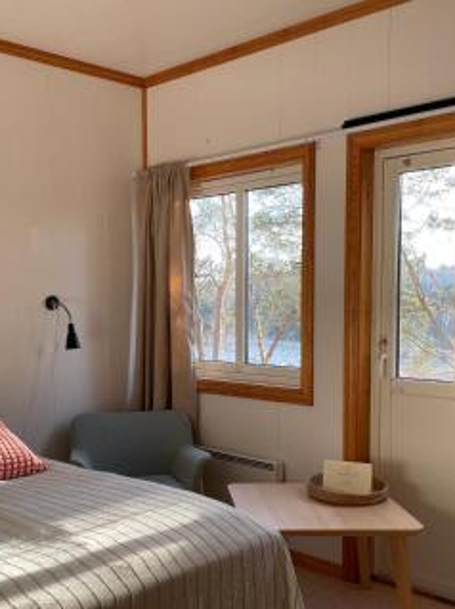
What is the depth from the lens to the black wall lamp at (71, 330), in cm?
369.5
